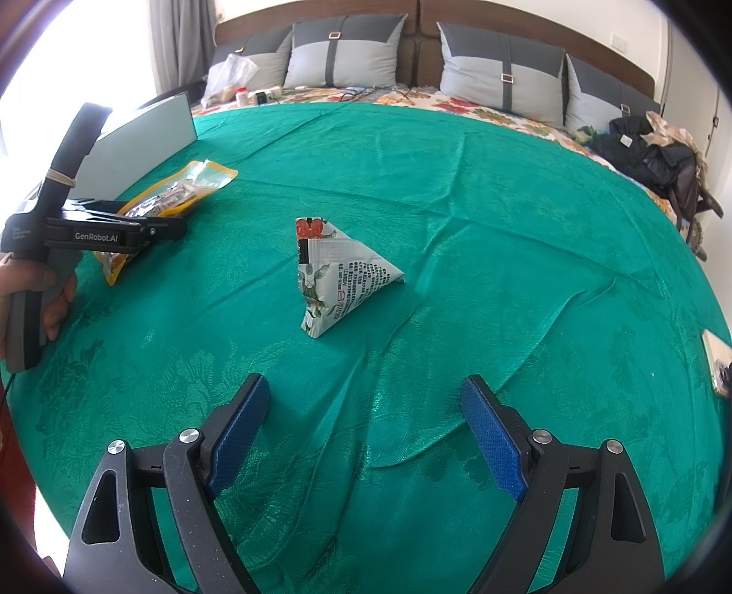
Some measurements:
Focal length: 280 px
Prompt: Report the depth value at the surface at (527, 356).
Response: about 12.5 cm

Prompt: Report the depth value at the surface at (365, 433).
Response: about 10.6 cm

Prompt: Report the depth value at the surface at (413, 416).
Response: about 11.0 cm

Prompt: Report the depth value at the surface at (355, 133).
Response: about 32.8 cm

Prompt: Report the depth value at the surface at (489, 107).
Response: about 85.2 cm

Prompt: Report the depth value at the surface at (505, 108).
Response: about 83.4 cm

